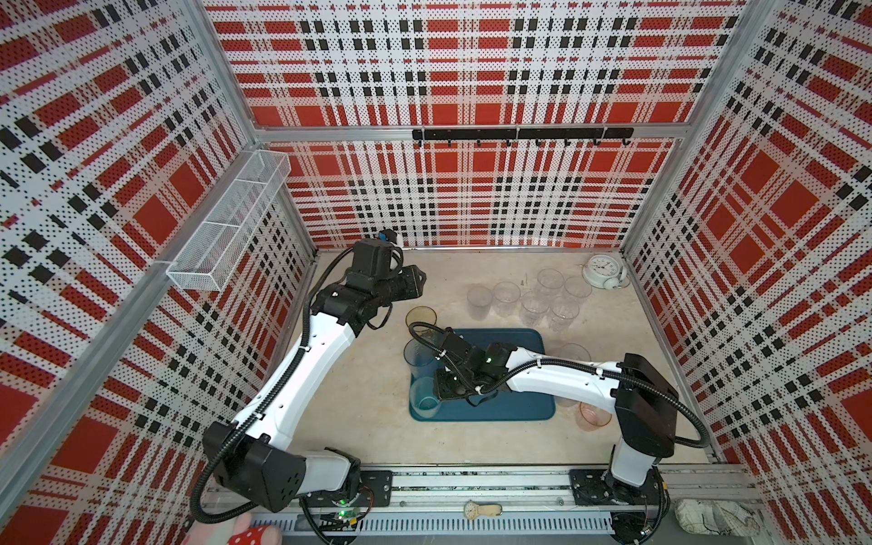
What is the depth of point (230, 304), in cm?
83.4
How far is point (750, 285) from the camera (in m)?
0.750
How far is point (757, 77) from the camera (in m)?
0.730
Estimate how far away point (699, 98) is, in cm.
85.9
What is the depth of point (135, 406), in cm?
58.8
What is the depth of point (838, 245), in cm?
58.0
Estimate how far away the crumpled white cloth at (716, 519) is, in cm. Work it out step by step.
Edge pixels: (674, 519), (759, 519)
True size ~ 16.8 cm
Apparent size = 759 - 674 = 85 px
Focal length ~ 330 px
Depth = focal length * true size / apparent size = 330 * 16.8 / 85 = 65.2 cm
